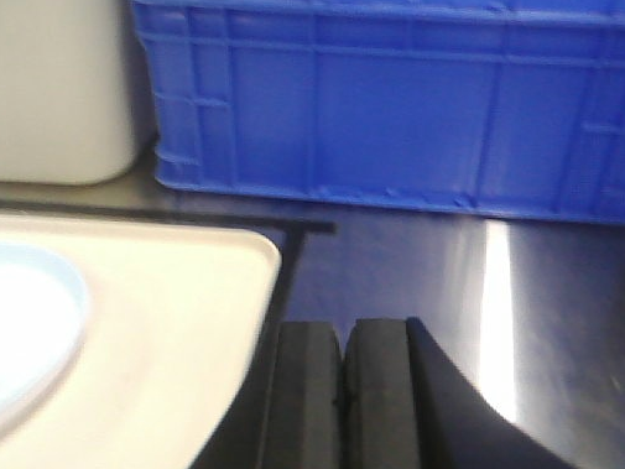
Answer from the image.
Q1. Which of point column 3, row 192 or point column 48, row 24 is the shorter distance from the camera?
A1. point column 48, row 24

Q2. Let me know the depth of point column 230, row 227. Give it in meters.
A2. about 0.485 metres

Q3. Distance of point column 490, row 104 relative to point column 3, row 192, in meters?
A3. about 0.406 metres

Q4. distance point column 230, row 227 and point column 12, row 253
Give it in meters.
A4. about 0.150 metres

